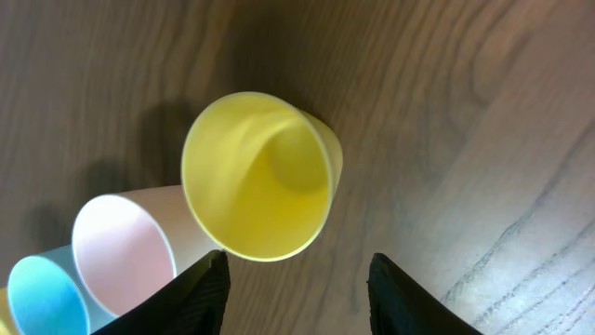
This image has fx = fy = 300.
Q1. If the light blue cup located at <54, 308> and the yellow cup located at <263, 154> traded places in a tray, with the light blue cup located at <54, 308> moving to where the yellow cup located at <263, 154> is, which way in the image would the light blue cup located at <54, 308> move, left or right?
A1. right

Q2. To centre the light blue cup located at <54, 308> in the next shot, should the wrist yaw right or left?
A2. left

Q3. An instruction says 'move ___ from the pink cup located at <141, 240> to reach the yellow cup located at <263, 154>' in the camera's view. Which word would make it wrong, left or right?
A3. left

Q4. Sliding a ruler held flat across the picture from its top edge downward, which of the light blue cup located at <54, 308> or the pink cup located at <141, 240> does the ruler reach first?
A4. the pink cup

